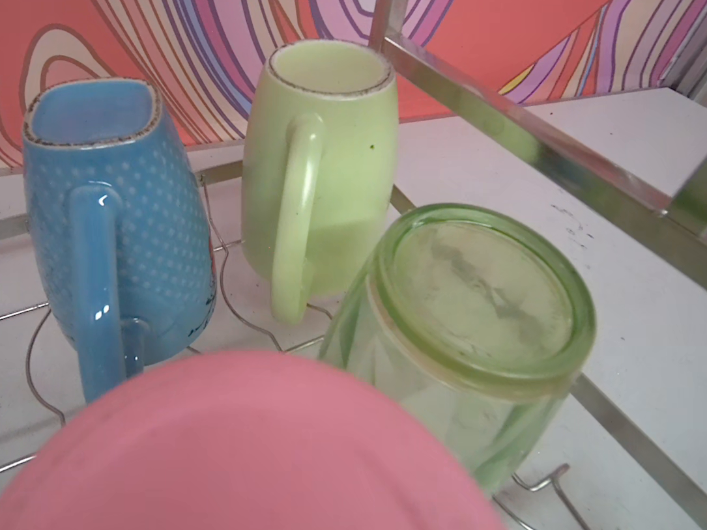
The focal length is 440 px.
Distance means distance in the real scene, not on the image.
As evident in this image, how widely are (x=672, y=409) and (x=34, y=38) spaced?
1.676 feet

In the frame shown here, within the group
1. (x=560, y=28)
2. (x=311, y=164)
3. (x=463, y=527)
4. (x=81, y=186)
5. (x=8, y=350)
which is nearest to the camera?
(x=463, y=527)

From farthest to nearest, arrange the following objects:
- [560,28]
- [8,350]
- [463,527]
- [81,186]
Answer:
1. [560,28]
2. [8,350]
3. [81,186]
4. [463,527]

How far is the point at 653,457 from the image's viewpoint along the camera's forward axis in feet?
0.630

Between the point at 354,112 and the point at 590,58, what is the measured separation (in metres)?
0.531

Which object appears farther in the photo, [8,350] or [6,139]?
[6,139]

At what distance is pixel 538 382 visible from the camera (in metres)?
0.128

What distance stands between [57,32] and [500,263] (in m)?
0.379

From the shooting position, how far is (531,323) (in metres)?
0.137

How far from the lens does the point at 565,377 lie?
0.131 m

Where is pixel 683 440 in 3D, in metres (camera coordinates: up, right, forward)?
(-0.088, 0.175, 0.298)

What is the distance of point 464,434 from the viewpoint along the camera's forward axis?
0.138m

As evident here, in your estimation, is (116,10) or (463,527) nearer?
(463,527)

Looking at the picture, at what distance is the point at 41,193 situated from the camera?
135mm

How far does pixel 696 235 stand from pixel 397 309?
3.68 inches

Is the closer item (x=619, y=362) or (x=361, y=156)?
(x=361, y=156)

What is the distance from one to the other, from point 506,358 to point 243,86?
0.378 meters

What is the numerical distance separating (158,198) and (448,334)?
0.106 m

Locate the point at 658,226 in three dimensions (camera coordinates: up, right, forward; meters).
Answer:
(0.013, 0.093, 0.164)

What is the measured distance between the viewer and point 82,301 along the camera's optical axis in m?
0.133

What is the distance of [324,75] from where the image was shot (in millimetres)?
187

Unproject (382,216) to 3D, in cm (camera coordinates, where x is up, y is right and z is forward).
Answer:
(2.3, 1.2, 22.3)

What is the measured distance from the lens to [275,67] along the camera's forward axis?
186 mm
